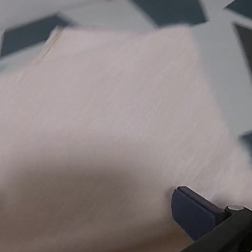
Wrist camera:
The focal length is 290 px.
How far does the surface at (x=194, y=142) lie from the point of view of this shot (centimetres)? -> 18.6 centimeters.
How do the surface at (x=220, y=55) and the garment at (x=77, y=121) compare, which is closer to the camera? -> The garment at (x=77, y=121).
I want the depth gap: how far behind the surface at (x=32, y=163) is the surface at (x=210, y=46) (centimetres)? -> 10.5 centimeters.
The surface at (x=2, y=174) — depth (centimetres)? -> 18.9 centimeters.
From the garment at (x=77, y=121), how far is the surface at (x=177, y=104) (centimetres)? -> 7.2 centimeters.
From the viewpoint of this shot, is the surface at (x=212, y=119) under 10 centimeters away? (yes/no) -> No.
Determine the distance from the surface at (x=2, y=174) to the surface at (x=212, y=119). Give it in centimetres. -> 15.0 centimeters.
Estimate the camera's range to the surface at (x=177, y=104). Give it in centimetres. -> 21.2 centimeters.
